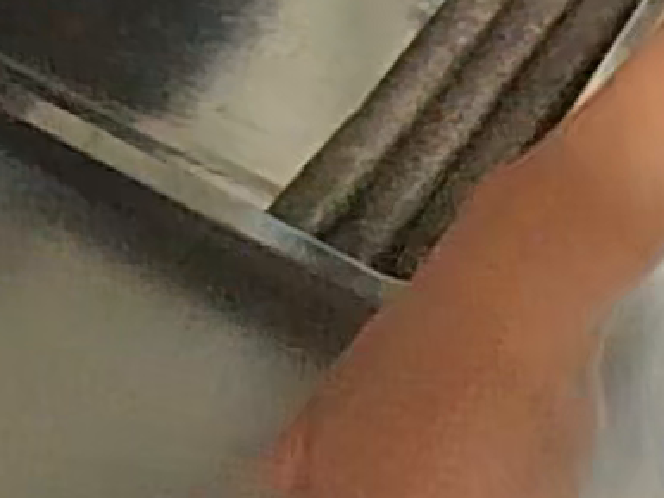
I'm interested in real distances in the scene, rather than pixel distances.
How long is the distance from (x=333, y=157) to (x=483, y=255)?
0.183 metres

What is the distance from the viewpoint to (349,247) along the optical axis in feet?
1.644

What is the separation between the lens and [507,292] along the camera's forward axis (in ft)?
1.128

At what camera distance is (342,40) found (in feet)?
1.980

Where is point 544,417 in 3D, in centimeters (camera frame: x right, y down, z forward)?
(6.1, 4.9, 34.0)

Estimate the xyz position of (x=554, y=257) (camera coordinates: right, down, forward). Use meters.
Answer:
(0.066, 0.003, 0.347)

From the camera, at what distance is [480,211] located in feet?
1.185

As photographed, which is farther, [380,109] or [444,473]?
[380,109]

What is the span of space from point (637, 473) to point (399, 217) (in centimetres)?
14.6

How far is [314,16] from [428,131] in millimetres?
115

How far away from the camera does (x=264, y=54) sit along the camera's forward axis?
0.595 metres

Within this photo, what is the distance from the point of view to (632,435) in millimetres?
481

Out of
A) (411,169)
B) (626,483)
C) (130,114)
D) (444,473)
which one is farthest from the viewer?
(130,114)

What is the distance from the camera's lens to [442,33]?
56.1cm

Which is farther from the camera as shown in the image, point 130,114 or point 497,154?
point 130,114

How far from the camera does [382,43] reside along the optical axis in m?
0.605

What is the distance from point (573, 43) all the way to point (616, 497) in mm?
212

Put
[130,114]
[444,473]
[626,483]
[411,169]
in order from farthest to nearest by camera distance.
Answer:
[130,114] → [411,169] → [626,483] → [444,473]

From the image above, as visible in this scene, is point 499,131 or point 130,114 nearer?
point 499,131

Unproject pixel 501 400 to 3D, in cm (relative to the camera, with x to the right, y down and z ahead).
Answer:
(4.8, 4.4, 33.7)

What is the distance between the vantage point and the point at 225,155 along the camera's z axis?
557 millimetres

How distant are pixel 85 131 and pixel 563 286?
0.246 meters

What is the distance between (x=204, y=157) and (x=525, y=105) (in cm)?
14.8
